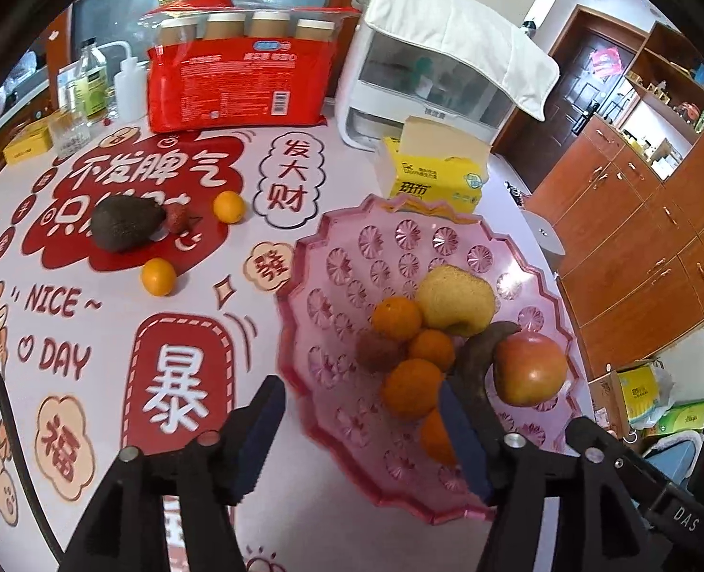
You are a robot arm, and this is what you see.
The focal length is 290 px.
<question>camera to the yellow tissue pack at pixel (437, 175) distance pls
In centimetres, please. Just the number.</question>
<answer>34.2</answer>
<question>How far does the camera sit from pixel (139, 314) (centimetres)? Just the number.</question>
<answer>20.6</answer>
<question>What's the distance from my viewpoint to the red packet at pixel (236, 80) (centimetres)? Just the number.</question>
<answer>32.0</answer>
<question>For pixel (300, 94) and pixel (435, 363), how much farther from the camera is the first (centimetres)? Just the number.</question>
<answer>16.3</answer>
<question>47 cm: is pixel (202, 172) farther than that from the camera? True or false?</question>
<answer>false</answer>
